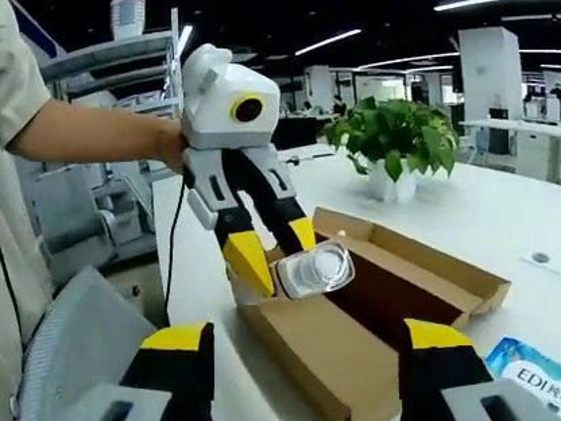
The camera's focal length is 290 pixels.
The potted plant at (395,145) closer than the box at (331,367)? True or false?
False.
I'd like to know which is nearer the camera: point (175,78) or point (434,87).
point (175,78)
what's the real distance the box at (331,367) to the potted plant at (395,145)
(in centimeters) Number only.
55
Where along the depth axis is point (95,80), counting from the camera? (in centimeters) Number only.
289
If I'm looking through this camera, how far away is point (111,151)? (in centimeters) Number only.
28
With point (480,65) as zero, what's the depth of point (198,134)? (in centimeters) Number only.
-367
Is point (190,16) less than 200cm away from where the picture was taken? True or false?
False.
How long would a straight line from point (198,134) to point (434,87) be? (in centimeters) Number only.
644
